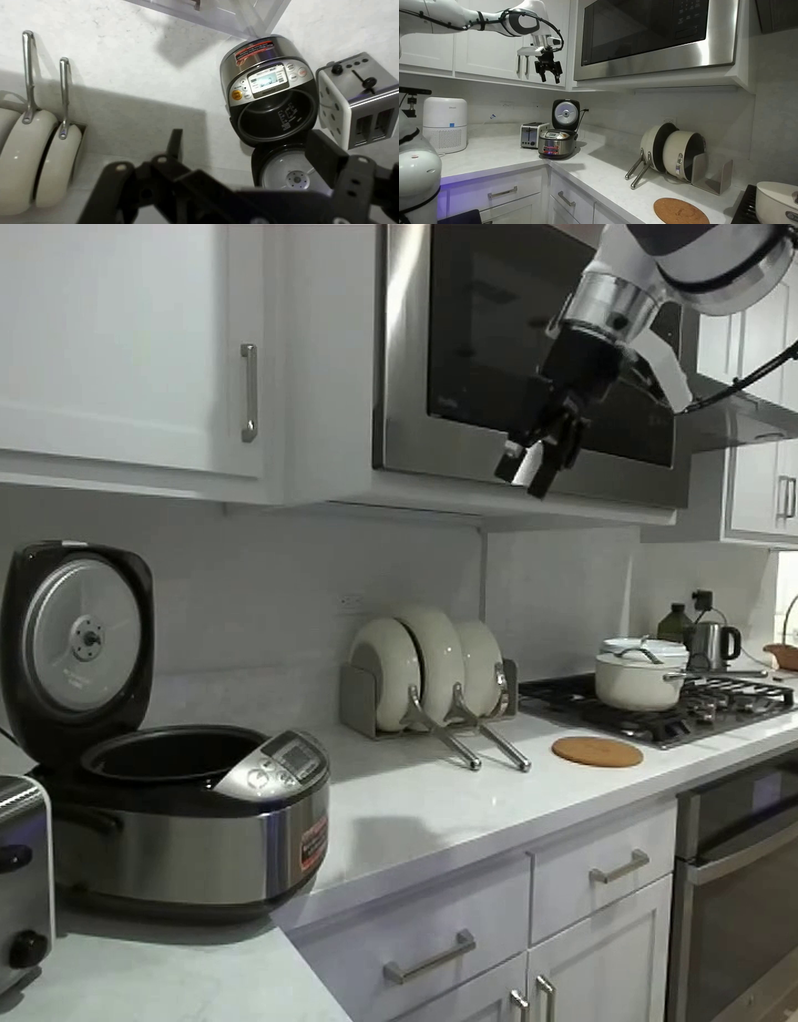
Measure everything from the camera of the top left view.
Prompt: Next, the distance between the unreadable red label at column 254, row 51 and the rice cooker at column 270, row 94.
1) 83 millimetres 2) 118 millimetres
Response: 2

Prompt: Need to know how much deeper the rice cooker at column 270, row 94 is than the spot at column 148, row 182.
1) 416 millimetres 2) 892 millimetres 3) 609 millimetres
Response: 1

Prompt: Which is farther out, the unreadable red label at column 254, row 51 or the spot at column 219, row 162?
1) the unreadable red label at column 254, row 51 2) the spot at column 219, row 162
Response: 2

